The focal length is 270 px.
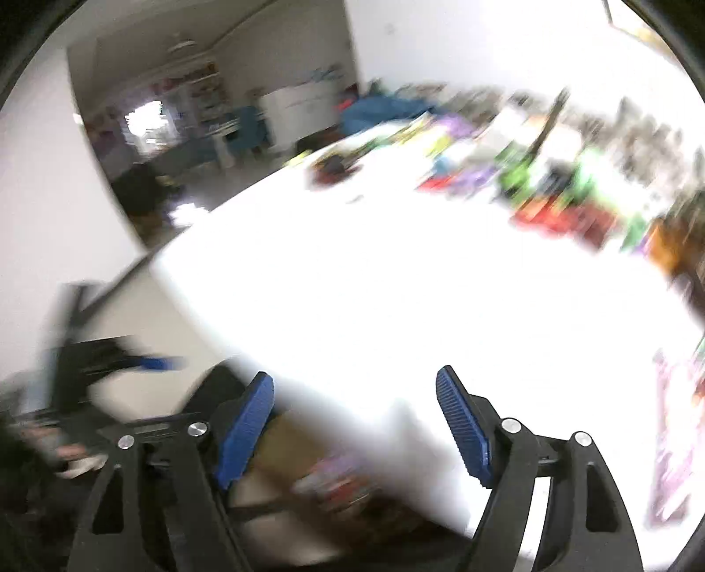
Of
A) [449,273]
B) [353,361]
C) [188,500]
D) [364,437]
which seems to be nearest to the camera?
[188,500]

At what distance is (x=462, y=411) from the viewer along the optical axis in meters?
0.08

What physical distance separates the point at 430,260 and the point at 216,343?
21.6 centimetres

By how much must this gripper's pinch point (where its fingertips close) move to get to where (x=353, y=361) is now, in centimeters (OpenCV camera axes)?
(-0.3, 0.2, 6.4)

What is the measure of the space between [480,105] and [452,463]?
1771 millimetres

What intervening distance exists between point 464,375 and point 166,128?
5045mm

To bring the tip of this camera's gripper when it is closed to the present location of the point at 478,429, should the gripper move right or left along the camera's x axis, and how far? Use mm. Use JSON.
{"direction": "right", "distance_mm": 36}

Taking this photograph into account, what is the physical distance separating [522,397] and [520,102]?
1690mm

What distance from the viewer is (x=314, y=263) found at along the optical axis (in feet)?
0.91

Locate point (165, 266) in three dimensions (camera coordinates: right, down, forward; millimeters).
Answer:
(-295, -62, 346)

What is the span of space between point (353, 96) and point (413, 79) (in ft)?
5.74

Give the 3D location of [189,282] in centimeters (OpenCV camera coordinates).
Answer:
(-21.2, -3.1, 30.3)

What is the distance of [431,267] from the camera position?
24.6 centimetres

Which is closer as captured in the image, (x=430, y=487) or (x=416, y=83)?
(x=430, y=487)

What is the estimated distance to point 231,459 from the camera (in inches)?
2.55

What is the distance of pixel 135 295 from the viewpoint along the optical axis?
170.7 cm

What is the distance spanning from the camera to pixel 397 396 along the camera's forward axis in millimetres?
170

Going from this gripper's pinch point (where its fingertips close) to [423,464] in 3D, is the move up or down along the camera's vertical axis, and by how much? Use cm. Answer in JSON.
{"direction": "down", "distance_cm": 5.5}

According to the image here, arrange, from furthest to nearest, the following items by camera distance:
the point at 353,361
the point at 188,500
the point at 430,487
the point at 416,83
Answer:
the point at 416,83 > the point at 353,361 > the point at 430,487 > the point at 188,500

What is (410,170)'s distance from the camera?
349mm

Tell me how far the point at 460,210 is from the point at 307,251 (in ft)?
0.63

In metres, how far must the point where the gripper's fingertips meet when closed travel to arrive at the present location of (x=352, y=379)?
0.06

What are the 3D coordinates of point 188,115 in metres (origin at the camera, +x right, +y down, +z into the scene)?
(-2.713, -3.126, 2.991)

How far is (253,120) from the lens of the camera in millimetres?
2918

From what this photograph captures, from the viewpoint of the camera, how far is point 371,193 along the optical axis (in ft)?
1.22

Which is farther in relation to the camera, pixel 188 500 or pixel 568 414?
pixel 568 414

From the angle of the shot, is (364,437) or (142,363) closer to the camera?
(364,437)
